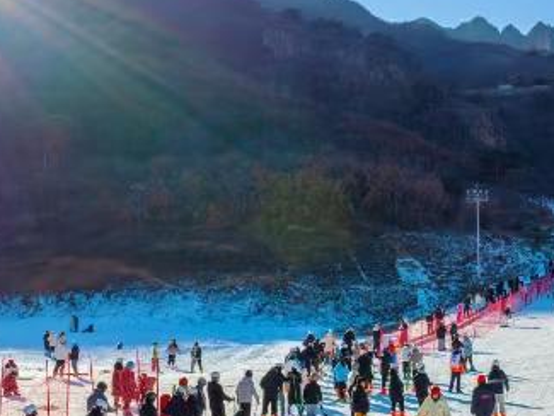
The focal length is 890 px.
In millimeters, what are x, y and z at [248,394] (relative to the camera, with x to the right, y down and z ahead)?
(-473, 3059, 14435)

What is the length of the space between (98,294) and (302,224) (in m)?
14.4

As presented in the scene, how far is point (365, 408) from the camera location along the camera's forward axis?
13.8 meters

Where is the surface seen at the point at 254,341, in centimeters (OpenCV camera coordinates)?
(-86, 524, 3460)

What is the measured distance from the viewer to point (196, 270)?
152 ft

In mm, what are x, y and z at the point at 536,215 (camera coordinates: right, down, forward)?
(18262, 501, 61132)

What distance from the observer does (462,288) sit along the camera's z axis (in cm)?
4514

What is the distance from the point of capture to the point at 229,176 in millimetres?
66229

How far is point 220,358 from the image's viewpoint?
3029 centimetres

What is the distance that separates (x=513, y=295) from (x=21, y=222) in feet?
117

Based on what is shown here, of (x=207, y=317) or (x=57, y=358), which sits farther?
(x=207, y=317)

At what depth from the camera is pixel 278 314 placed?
40.6 meters

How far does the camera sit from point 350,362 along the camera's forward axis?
21.8 m

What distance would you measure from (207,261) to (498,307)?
60.1 ft

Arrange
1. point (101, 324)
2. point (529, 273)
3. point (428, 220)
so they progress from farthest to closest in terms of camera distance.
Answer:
1. point (428, 220)
2. point (529, 273)
3. point (101, 324)

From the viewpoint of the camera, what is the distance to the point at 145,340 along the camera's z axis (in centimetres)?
3702

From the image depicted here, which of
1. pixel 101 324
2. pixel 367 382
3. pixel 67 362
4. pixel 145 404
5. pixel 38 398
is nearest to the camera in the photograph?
pixel 145 404

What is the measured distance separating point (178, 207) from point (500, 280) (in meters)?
22.1

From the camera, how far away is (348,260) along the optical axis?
47.8m

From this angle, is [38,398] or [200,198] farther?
[200,198]

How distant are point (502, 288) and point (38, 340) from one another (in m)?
20.0

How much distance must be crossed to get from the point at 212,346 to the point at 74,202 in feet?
107

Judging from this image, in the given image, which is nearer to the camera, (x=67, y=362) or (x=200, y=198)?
(x=67, y=362)
